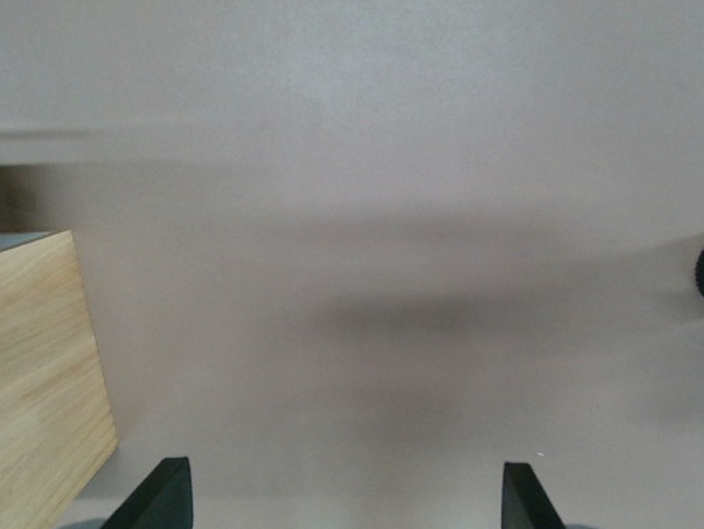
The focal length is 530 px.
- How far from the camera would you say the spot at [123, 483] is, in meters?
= 0.640
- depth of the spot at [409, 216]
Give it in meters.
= 0.529
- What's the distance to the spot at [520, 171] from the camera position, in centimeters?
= 50.9
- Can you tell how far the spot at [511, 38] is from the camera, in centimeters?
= 47.8
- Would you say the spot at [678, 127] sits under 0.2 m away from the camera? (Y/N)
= N
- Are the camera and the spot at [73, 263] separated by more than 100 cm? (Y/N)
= N
